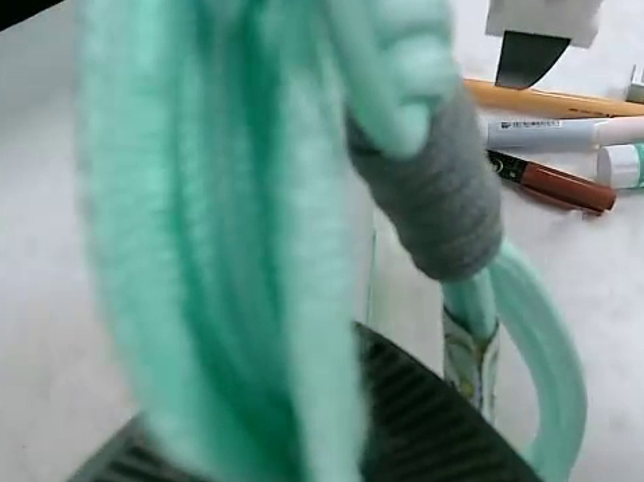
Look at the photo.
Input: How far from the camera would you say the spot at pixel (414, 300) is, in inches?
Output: 10 in
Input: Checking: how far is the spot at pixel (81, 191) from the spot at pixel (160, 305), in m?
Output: 0.23 m
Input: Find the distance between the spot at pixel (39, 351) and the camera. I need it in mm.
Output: 276 mm
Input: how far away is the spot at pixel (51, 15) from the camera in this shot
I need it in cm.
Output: 41 cm
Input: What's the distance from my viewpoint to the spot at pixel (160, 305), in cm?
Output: 12 cm
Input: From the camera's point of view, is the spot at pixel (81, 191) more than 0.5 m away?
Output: no
